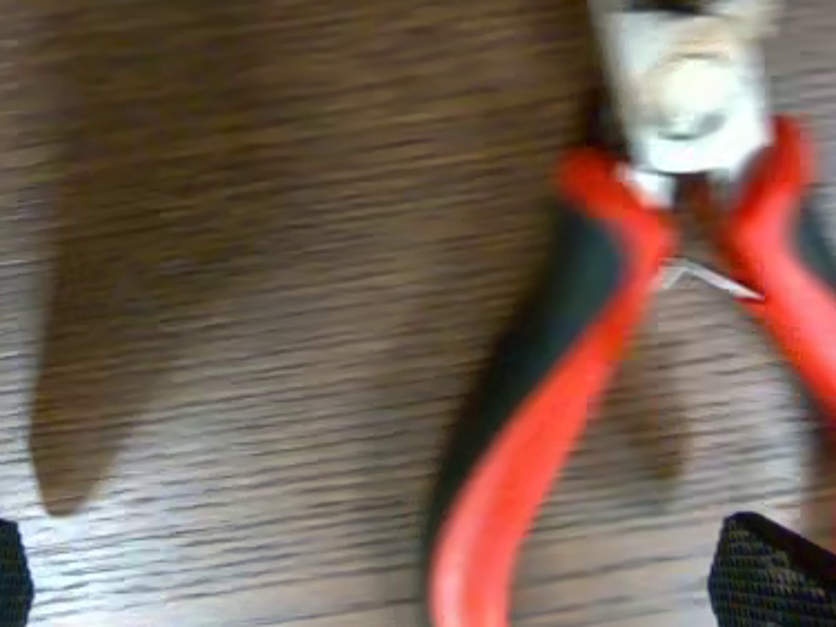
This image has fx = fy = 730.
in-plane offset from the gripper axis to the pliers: Right 3.0 centimetres, then up 6.6 centimetres
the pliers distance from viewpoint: 6.7 centimetres
